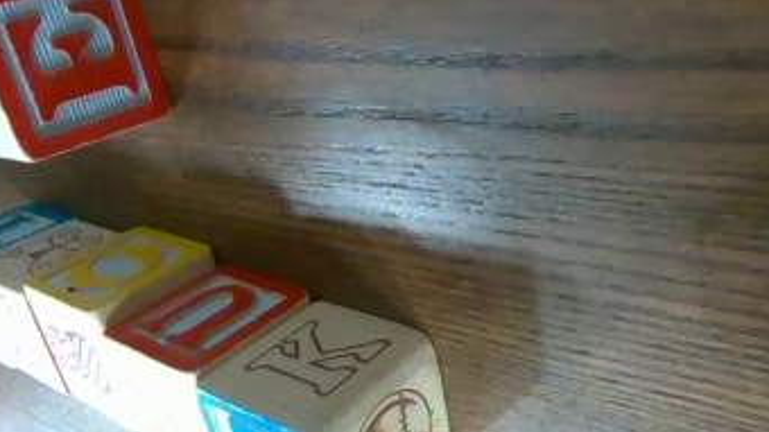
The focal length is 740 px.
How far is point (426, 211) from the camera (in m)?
0.118
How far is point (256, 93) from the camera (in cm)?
13.1
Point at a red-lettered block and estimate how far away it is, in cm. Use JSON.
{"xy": [30, 50], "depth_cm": 12.5}
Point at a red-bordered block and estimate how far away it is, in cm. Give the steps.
Pixel: (211, 315)
Edge pixels: (146, 354), (280, 280)
Size in the image = √((280 - 146)² + (354 - 280)²) = 153 px
Real size ≈ 2.9 cm
Distance = focal length × real size / size in the image = 740 × 2.9 / 153 = 14.0 cm
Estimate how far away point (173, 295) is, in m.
0.149
